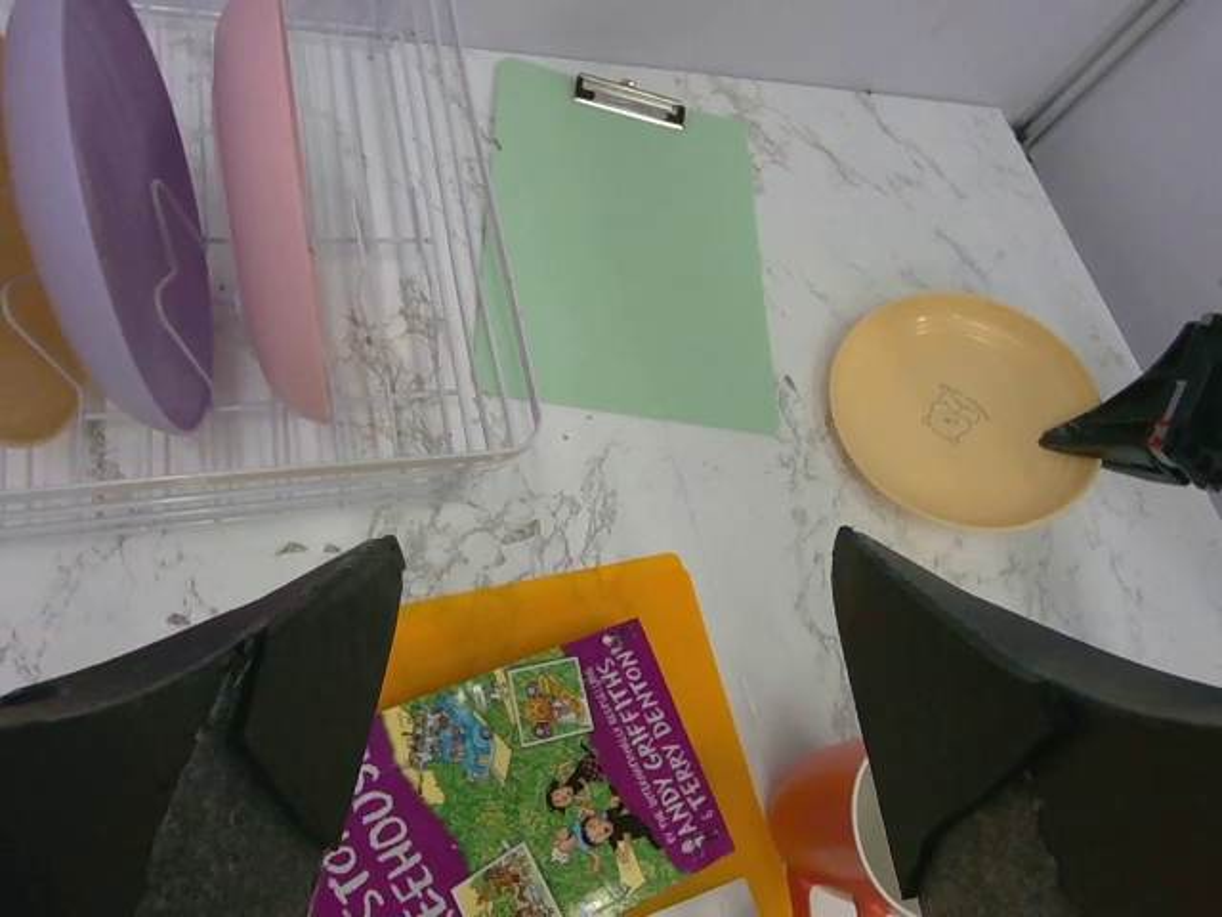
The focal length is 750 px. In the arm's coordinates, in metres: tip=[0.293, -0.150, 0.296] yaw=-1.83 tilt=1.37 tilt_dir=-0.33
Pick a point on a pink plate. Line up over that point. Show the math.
Pink plate: at (256, 109)
Where the gripper would land: (457, 728)
Gap right in the image ≈ -0.111 m
Gap up in the image ≈ 0.185 m
Image right, in the arm's axes = (cos(yaw), sin(yaw)) = (cos(-1.83), sin(-1.83)) = (-0.256, -0.967)
Image up, in the arm's axes = (-sin(yaw), cos(yaw)) = (0.967, -0.256)
Move = gap right × image right + gap up × image up = -0.111 × (-0.256, -0.967) + 0.185 × (0.967, -0.256) = (0.207, 0.060) m
Target = tip + move = (0.293, -0.150) + (0.207, 0.060) = (0.500, -0.090) m
Distance to move = √(0.207² + 0.060²) = 0.216 m
Lined up already (within 0.02 m)? 0.216 ≥ 0.02, so no
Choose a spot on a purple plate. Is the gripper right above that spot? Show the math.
Purple plate: at (111, 170)
Where the gripper would land: (457, 728)
Gap right in the image ≈ -0.186 m
Gap up in the image ≈ 0.218 m
Image right, in the arm's axes = (cos(yaw), sin(yaw)) = (cos(-1.83), sin(-1.83)) = (-0.256, -0.967)
Image up, in the arm's axes = (-sin(yaw), cos(yaw)) = (0.967, -0.256)
Move = gap right × image right + gap up × image up = -0.186 × (-0.256, -0.967) + 0.218 × (0.967, -0.256) = (0.258, 0.124) m
Target = tip + move = (0.293, -0.150) + (0.258, 0.124) = (0.551, -0.026) m
Distance to move = √(0.258² + 0.124²) = 0.286 m
Lined up (within 0.02 m)? 0.286 ≥ 0.02, so no
